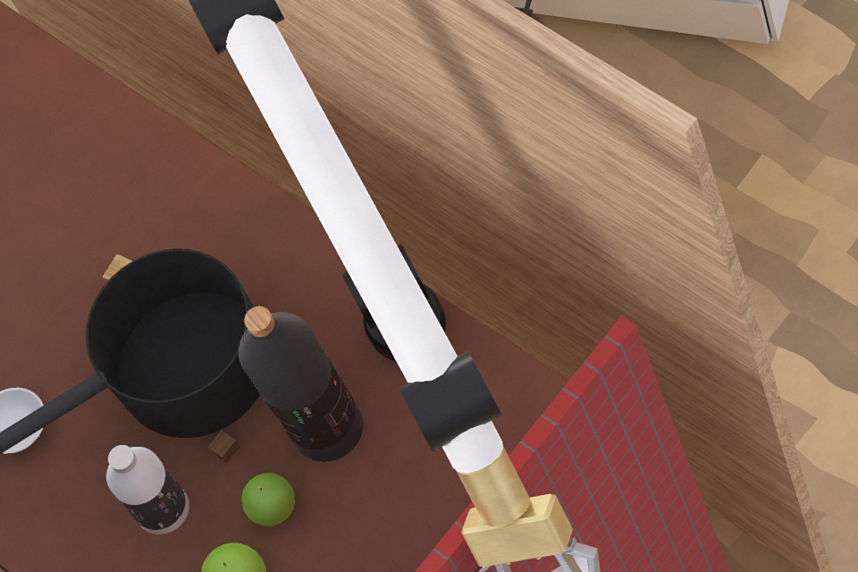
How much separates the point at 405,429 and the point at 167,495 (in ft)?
0.952

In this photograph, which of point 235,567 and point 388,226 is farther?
point 388,226

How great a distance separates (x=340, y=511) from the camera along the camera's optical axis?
358.0cm

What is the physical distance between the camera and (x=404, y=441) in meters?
3.600

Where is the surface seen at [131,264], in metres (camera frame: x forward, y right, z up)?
(3.651, -0.354, 0.026)

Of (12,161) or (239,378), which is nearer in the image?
(239,378)

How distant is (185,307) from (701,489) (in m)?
0.921

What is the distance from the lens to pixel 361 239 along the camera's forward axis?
3.069 metres

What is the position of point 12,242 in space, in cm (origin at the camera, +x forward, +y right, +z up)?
(383.7, -52.1, 5.4)

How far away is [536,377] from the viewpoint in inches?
141.68

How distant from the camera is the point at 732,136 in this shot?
461.6 centimetres

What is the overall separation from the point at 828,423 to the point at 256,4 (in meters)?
1.543

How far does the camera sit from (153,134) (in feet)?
12.664

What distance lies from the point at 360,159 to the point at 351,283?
567mm

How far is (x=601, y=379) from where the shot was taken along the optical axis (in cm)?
323.0

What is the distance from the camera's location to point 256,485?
3.555m

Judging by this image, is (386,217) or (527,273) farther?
(386,217)
